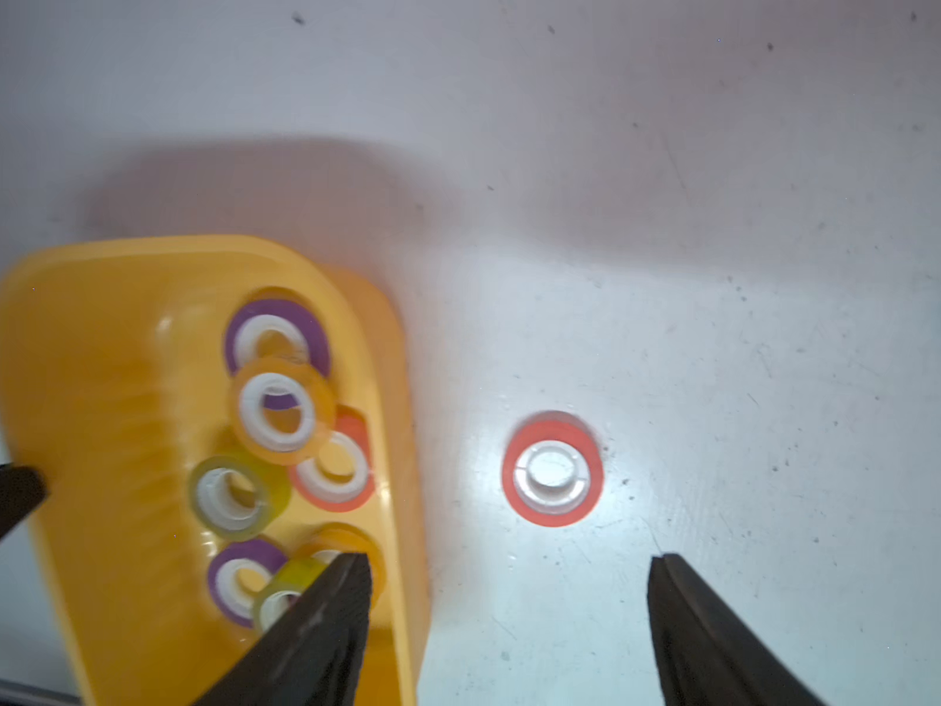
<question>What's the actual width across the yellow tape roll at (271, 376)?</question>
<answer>Just about 2.2in.</answer>
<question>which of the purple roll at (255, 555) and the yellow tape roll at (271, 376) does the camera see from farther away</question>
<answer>Probably the purple roll.</answer>
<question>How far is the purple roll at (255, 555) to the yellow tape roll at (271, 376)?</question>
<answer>4.4in</answer>
